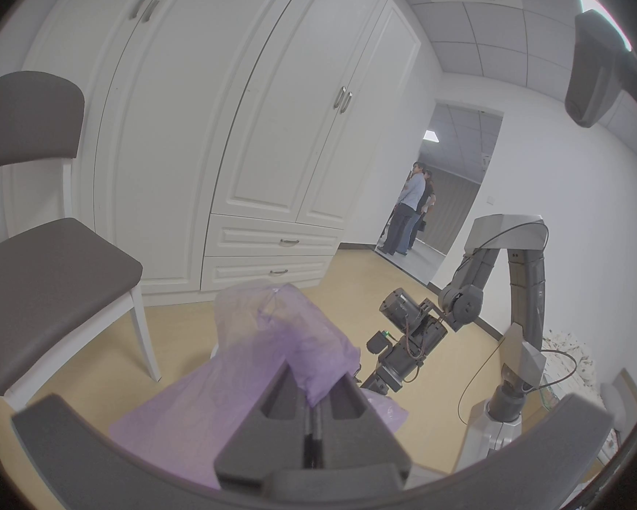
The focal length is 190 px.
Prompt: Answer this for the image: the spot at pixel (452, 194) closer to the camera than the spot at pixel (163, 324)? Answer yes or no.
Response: no

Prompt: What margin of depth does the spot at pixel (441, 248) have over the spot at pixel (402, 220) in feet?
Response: Just about 7.7 feet.

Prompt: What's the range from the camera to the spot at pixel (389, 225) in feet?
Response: Its depth is about 9.4 feet.

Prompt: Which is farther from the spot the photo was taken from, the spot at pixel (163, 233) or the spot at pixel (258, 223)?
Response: The spot at pixel (258, 223).

